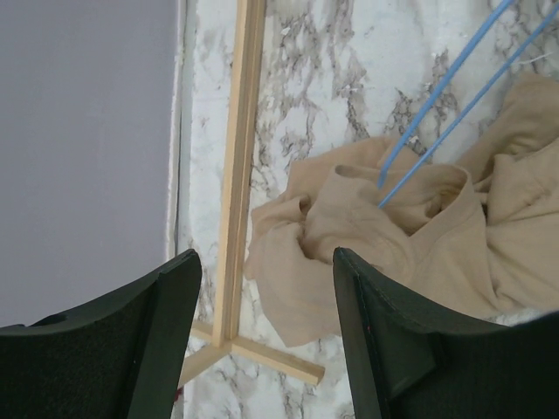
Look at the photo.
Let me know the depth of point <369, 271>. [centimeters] 11.2
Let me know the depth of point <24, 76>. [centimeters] 34.0
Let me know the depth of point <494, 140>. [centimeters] 30.7
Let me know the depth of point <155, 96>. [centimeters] 48.6
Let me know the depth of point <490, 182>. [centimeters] 31.4
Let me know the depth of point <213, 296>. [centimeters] 49.5
